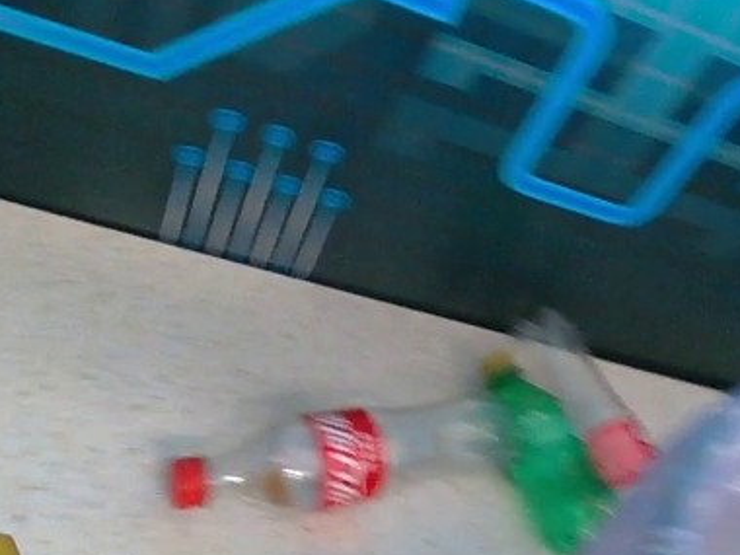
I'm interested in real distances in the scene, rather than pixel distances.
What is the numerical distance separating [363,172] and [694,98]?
242 mm

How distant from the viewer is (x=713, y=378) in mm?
743

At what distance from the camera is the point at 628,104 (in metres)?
0.53

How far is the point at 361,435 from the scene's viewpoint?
47.1 cm

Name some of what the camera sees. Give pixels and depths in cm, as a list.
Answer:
- green bottle (546, 460): 53.3 cm
- table (0, 341): 49.5 cm
- blurred bottle (594, 415): 58.1 cm
- red-label bottle (330, 456): 45.6 cm

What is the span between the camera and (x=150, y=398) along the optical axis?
50.7 cm

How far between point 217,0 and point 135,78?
8.1 cm

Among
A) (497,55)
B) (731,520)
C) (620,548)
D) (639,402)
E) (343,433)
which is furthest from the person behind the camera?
(639,402)

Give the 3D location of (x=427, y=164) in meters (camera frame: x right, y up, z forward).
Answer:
(0.043, 0.084, 0.566)

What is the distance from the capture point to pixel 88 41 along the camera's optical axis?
0.50 metres

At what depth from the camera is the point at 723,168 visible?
571 mm

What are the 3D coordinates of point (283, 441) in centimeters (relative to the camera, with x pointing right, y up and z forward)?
(-5.2, -9.9, 45.6)

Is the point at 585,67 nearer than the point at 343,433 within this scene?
No

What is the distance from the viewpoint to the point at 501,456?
55.5cm

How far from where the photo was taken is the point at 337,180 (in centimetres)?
57.5

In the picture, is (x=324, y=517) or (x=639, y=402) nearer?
(x=324, y=517)

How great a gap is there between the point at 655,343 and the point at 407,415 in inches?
12.47

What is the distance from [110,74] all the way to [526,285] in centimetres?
36.7
